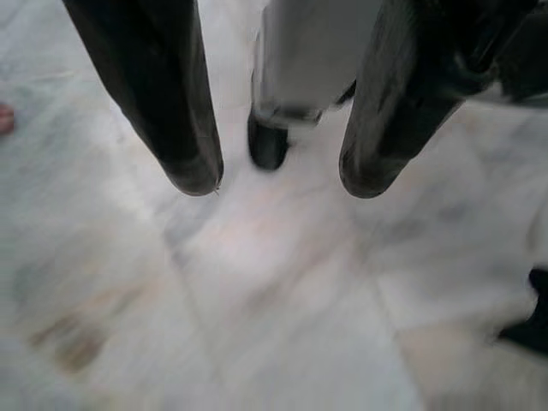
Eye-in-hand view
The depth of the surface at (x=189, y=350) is 559 millimeters.
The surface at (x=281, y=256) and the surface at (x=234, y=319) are 133 millimeters apart.
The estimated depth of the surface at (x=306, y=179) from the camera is 604 millimeters.
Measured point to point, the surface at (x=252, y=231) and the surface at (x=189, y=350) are 223 millimeters apart.
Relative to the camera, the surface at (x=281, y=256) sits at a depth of 588 millimeters.
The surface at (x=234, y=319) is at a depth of 570 millimeters.
